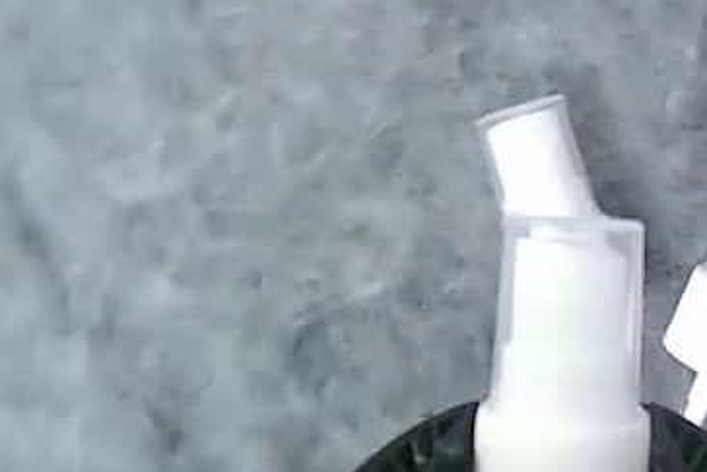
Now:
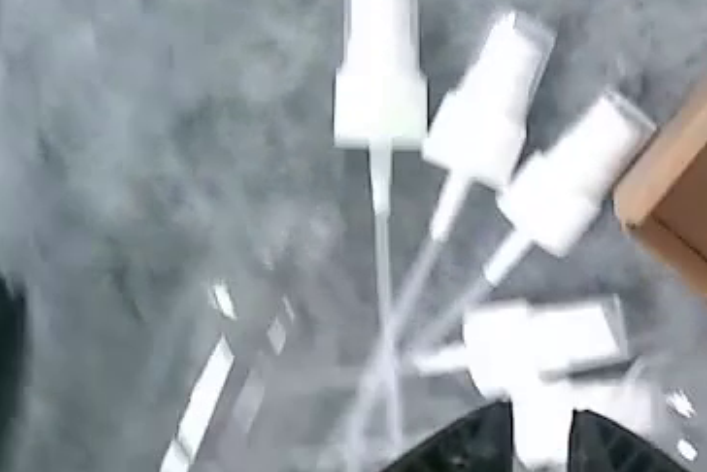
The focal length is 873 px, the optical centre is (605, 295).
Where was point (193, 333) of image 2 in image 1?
out of view
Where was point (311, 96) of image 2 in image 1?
[427, 274]
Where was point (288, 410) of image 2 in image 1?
out of view
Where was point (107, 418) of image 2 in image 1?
out of view
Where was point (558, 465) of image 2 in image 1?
out of view
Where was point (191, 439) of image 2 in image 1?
out of view
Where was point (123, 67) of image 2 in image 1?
[210, 303]
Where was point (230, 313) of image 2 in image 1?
out of view
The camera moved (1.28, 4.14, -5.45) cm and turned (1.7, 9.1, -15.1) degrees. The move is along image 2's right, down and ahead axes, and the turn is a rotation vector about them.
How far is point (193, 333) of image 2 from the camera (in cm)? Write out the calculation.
In image 1: out of view, so can't triangulate
Depth by eye ≈ 25.2 cm
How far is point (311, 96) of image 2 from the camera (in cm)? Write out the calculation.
In image 1: (427, 274)
Lens distortion: small
Corrected for the turn = (427, 274) rotated by (-1.7, -9.1, 15.1) degrees = (287, 233)
Disparity in y = 233 − 96 = 137 px
Pixels from centre = 233 − 295 = -62 px
Depth = (focal length × move down − pixels from centre × move ahead) ÷ disparity = (873 × 4.14 − (-62) × (-5.45)) ÷ 137 = (3614.22 − 337.9) ÷ 137 = 3276.32 ÷ 137 = 23.9 cm
